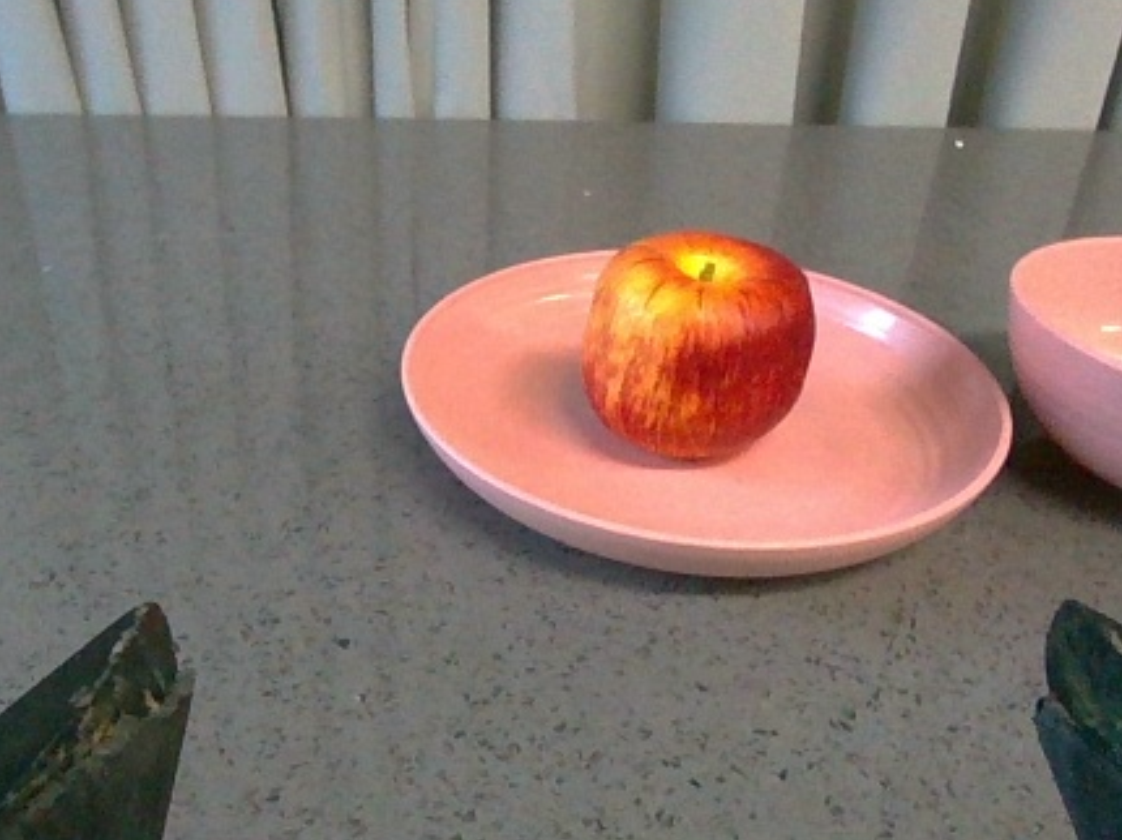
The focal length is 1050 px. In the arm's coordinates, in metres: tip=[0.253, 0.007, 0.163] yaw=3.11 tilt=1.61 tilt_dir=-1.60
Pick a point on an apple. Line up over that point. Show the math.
Apple: pixel (697, 340)
Spot straight below the gripper: below the picture
Gap right in the picture ≈ 0.049 m
Gap up in the picture ≈ 0.189 m
Picture right, in the arm's axes = (cos(yaw), sin(yaw)) = (cos(3.11), sin(3.11)) = (-1.000, 0.032)
Picture up, in the arm's axes = (-sin(yaw), cos(yaw)) = (-0.032, -1.000)
Move = gap right × picture right + gap up × picture up = 0.049 × (-1.000, 0.032) + 0.189 × (-0.032, -1.000) = (-0.055, -0.187) m
Target = tip + move = (0.253, 0.007) + (-0.055, -0.187) = (0.198, -0.180) m
Distance to move = √((-0.055)² + (-0.187)²) = 0.195 m
Lined up to begin with (within 0.02 m)? 0.195 ≥ 0.02, so no
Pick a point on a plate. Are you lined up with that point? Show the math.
Plate: pixel (870, 465)
Spot straight below the gripper: below the picture
Gap right in the picture ≈ 0.113 m
Gap up in the picture ≈ 0.204 m
Picture right, in the arm's axes = (cos(yaw), sin(yaw)) = (cos(3.11), sin(3.11)) = (-1.000, 0.032)
Picture up, in the arm's axes = (-sin(yaw), cos(yaw)) = (-0.032, -1.000)
Move = gap right × picture right + gap up × picture up = 0.113 × (-1.000, 0.032) + 0.204 × (-0.032, -1.000) = (-0.120, -0.200) m
Target = tip + move = (0.253, 0.007) + (-0.120, -0.200) = (0.133, -0.193) m
Distance to move = √((-0.120)² + (-0.200)²) = 0.233 m
Lined up (within 0.02 m)? 0.233 ≥ 0.02, so no
